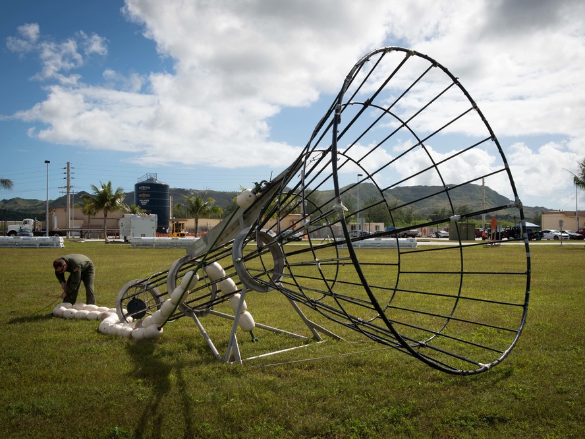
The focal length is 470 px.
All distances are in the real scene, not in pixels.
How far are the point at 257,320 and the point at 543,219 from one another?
74854 millimetres

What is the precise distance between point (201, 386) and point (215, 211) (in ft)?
201

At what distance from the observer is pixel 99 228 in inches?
3022

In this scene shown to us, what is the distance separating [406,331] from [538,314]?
2825mm

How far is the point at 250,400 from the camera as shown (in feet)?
13.7

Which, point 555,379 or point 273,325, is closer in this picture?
point 555,379

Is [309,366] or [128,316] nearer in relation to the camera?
[309,366]

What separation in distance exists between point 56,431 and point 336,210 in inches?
109

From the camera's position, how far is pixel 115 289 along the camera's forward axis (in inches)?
462

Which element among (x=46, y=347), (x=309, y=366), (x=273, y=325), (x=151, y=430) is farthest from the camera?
(x=273, y=325)

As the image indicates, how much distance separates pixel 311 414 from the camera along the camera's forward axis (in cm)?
391

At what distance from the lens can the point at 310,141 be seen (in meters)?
4.41

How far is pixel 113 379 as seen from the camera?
4821 mm

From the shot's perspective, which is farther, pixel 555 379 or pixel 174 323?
pixel 174 323

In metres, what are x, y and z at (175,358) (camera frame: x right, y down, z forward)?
(-1.38, 1.65, 5.57)

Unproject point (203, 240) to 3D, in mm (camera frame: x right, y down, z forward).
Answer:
(-1106, 268, 5868)

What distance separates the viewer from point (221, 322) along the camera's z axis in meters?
7.71

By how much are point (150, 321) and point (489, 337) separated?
4.69 m

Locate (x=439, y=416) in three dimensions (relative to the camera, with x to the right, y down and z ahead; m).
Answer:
(1.20, 1.62, 3.80)

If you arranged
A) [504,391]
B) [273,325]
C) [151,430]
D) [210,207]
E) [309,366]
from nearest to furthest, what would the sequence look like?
[151,430] < [504,391] < [309,366] < [273,325] < [210,207]

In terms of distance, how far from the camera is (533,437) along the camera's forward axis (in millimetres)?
3456

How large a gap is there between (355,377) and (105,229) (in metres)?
48.1

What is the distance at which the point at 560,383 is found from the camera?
14.8ft
